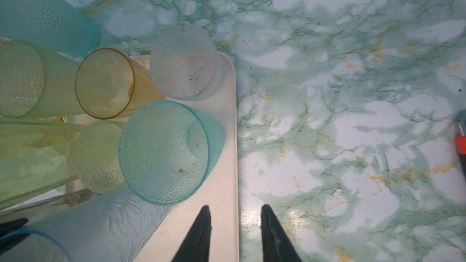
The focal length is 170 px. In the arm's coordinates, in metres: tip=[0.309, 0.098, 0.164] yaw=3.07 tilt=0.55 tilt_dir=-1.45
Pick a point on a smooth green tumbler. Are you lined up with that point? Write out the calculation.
Smooth green tumbler: at (32, 167)
Spot straight below the gripper: (245, 161)
Offset right in the picture ~ -0.193 m
Offset up in the picture ~ 0.009 m (measured in the arm's xy plane; from this camera angle, the point appears below the landing spot)
Picture right, in the arm's axes = (cos(yaw), sin(yaw)) = (cos(3.07), sin(3.07)) = (-0.997, 0.072)
Picture up, in the arm's axes = (-sin(yaw), cos(yaw)) = (-0.072, -0.997)
Move = offset right * picture right + offset up * picture up = -0.193 * (-0.997, 0.072) + 0.009 * (-0.072, -0.997) = (0.192, -0.023) m
Target = tip + move = (0.309, 0.098) + (0.192, -0.023) = (0.501, 0.075) m
Distance to move = sqrt(0.192**2 + (-0.023)**2) = 0.193 m
Lined up (within 0.02 m)? 0.193 >= 0.02, so no
